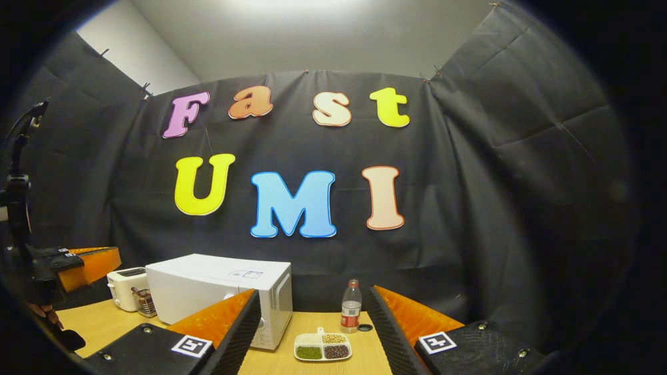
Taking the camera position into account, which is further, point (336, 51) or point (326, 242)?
point (336, 51)

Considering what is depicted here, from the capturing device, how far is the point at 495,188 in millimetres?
653

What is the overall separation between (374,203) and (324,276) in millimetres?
385

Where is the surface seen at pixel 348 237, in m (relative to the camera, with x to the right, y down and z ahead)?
(0.060, 0.218, 0.810)

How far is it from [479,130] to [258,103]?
1.037 meters

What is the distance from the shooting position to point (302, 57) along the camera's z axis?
85.74 inches

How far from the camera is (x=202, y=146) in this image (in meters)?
0.873

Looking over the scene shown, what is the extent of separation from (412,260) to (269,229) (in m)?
0.597

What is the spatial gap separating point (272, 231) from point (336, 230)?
250 millimetres

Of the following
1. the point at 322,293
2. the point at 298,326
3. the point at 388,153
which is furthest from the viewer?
the point at 388,153

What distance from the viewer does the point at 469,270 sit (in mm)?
695

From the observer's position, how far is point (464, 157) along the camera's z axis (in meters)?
0.811

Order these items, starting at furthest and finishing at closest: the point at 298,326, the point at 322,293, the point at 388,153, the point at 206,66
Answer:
the point at 206,66 > the point at 388,153 > the point at 322,293 > the point at 298,326

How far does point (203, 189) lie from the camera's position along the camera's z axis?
0.815m

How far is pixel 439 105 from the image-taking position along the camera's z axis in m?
0.969

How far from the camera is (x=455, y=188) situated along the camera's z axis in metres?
0.838

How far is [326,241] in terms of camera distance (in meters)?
0.801

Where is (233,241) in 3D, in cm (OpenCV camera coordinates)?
(-40.2, 24.4, 76.9)

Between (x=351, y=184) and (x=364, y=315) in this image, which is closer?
(x=364, y=315)

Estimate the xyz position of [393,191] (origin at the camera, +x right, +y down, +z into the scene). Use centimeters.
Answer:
(25.3, 1.8, 87.2)

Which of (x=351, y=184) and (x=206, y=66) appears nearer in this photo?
(x=351, y=184)

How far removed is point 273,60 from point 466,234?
109.09 inches

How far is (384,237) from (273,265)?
442 mm
